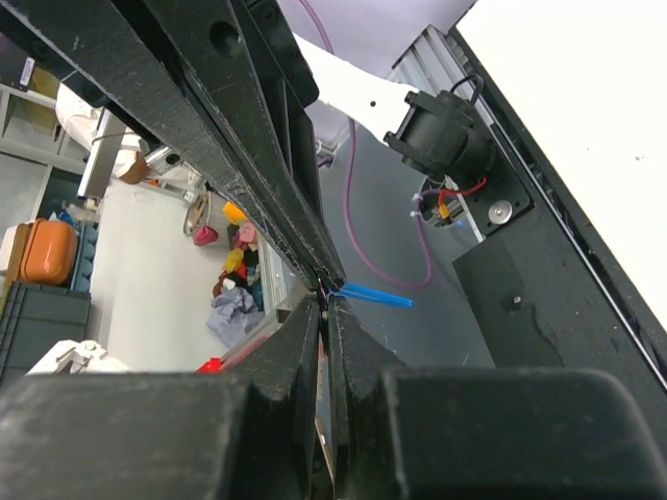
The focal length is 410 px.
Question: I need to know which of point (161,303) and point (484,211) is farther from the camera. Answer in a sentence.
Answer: Of point (161,303) and point (484,211), the camera is farther from point (161,303).

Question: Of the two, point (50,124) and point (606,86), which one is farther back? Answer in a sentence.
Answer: Of the pair point (50,124) and point (606,86), the one farther out is point (50,124).

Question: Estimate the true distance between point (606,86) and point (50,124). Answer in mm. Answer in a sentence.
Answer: Going straight from point (606,86) to point (50,124) covers 2965 millimetres.

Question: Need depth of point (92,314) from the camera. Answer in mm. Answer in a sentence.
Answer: Along the camera's viewing axis, point (92,314) is 2121 millimetres out.

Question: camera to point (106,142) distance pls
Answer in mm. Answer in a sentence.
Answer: From the lens, point (106,142) is about 816 millimetres away.

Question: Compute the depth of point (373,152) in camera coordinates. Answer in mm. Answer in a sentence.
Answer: The photo places point (373,152) at a depth of 726 millimetres.

